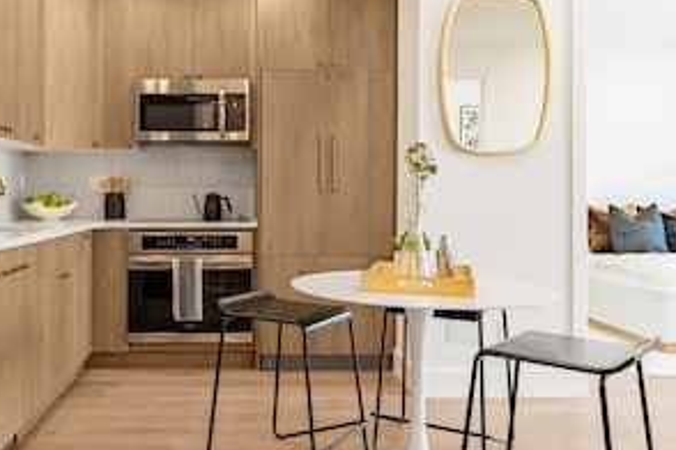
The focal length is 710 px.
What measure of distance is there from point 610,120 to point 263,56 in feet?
14.3

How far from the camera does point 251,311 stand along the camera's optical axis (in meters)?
2.64

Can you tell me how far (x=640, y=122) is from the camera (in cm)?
716

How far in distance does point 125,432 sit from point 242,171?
6.83ft

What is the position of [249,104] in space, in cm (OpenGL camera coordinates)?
(-57, 78, -443)

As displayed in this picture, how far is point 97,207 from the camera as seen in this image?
4.73 meters

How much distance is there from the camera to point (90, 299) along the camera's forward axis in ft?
13.5

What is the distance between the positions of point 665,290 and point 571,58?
1.91 metres

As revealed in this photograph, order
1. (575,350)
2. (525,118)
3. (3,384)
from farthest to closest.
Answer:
(525,118), (3,384), (575,350)

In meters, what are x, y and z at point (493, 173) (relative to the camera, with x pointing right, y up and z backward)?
(0.81, 0.29, -3.79)

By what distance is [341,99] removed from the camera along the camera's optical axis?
4110mm

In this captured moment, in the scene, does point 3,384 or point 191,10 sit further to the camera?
point 191,10

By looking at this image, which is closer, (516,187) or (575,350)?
(575,350)

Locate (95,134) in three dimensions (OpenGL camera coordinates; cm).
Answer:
(-155, 58, -439)

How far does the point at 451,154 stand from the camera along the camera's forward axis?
379cm

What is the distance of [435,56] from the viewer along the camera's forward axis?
12.3 ft

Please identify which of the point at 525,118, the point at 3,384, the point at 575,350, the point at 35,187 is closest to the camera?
the point at 575,350

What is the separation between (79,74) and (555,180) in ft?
9.39

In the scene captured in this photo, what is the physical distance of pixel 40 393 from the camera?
3.15 meters

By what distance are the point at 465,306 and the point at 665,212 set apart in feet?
17.2

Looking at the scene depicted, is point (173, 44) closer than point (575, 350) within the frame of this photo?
No

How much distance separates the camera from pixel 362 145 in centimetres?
413

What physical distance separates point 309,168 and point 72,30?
1.69 metres
